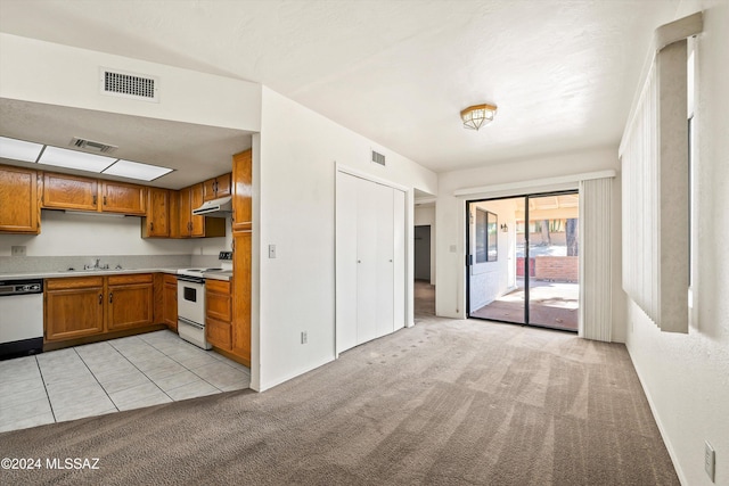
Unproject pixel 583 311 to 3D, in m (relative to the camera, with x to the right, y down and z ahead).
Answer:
(3.05, 0.95, 4.26)

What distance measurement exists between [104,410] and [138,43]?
8.80ft

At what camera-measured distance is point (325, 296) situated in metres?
3.28

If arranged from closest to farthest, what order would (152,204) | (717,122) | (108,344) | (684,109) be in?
(717,122) < (684,109) < (108,344) < (152,204)

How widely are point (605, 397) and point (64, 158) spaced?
5.77m

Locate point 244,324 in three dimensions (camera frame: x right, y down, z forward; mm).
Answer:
(-1206, 823, 3076)

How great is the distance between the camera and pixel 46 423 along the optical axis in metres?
2.15

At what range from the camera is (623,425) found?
2148mm

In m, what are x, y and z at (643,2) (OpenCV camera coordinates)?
(1.60, -1.38, 1.76)

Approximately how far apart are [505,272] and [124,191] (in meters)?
7.53

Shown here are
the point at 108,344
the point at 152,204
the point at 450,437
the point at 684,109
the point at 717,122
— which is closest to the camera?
the point at 717,122

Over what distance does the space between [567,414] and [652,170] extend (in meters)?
1.78

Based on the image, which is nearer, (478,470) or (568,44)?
(478,470)

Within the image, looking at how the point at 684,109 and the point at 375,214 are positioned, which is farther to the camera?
the point at 375,214

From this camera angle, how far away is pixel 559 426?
2.13 m

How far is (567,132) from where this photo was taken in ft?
12.0

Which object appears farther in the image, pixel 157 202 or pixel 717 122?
pixel 157 202

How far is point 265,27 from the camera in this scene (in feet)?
6.40

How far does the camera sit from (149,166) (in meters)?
3.71

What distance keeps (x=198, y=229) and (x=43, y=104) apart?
9.06ft

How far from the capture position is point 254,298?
267cm

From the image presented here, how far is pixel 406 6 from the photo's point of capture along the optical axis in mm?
1768

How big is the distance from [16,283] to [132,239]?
1588 millimetres
